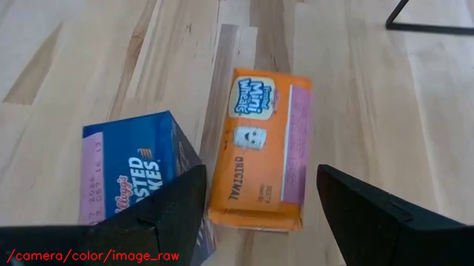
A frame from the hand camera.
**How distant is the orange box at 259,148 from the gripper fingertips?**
1.4 centimeters.

